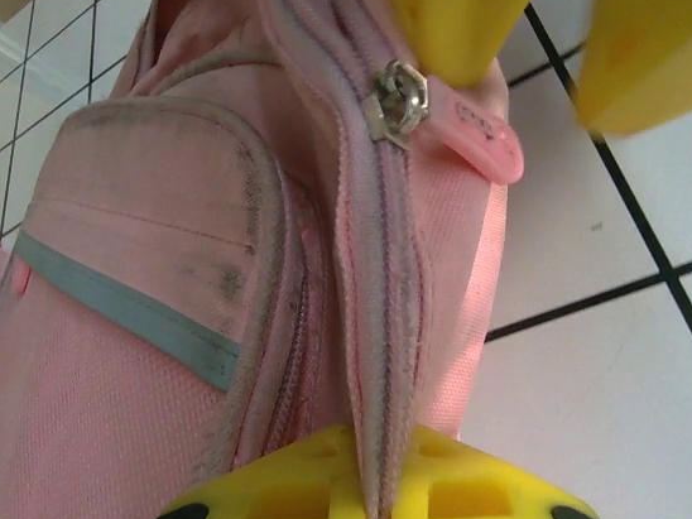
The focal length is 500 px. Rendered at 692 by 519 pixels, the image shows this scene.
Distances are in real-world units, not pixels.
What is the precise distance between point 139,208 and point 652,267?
6.27 inches

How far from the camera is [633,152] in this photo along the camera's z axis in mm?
176

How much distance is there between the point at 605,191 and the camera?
0.18m

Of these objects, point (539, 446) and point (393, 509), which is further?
point (539, 446)

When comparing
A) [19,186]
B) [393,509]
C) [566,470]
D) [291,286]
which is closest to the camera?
[393,509]

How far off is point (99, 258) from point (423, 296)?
109 mm

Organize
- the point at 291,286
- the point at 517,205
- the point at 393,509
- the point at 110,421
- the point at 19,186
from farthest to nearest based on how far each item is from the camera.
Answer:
the point at 19,186 → the point at 517,205 → the point at 110,421 → the point at 291,286 → the point at 393,509

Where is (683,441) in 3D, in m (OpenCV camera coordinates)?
(0.099, 0.053, 0.141)

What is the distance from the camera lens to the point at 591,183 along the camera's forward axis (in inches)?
7.10

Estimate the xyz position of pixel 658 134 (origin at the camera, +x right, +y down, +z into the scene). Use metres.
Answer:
(0.111, -0.044, 0.174)

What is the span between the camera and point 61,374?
0.15m

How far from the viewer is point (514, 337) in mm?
176

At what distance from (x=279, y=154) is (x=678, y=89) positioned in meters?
0.08

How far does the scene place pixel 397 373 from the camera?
0.220 ft

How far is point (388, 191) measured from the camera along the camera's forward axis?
7.5cm

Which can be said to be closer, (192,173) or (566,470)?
(192,173)

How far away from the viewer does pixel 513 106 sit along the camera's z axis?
207 mm

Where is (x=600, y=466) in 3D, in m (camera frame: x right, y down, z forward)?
(0.079, 0.064, 0.149)

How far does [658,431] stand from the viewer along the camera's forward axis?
145 mm

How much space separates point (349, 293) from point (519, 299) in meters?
0.12

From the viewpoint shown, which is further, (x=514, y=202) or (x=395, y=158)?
(x=514, y=202)

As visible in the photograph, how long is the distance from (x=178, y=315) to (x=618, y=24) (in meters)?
0.10

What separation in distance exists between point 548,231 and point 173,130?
13.2cm
